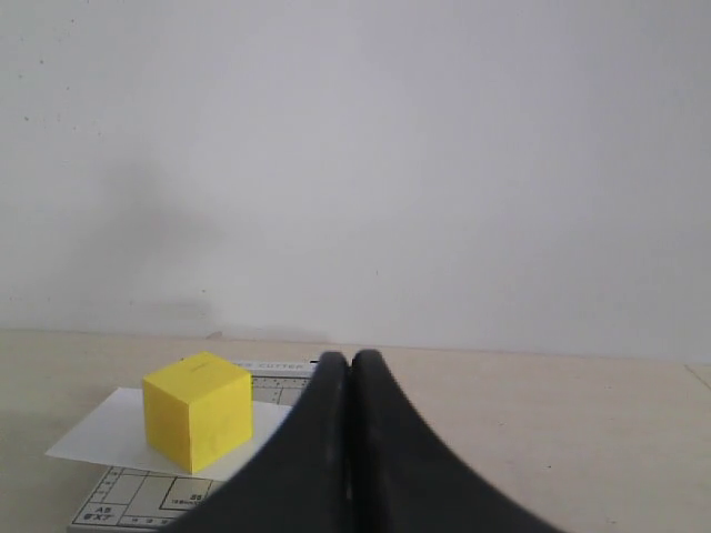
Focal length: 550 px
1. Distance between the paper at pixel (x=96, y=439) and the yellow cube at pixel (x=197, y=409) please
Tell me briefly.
Estimated: 0.118 m.
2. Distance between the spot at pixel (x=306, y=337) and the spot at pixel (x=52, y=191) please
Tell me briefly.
Estimated: 0.369 m.
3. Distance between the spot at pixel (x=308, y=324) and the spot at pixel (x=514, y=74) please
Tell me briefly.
Estimated: 0.395 m.
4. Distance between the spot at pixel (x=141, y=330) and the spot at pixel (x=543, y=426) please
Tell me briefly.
Estimated: 0.517 m.
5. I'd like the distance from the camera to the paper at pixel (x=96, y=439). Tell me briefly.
Depth: 0.461 m.
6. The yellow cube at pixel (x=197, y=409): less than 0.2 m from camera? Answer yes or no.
No
